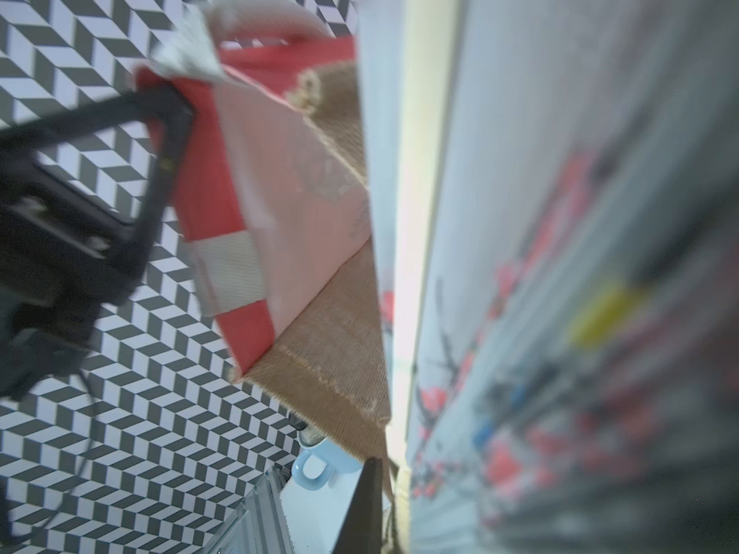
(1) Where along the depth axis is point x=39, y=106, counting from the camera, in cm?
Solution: It's about 32.6cm away.
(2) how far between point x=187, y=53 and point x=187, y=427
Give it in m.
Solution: Roughly 0.506m in a straight line.
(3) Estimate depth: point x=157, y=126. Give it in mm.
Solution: Roughly 149mm.
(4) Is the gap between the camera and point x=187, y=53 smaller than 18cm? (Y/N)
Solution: Y.
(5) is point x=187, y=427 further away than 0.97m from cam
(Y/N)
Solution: N.
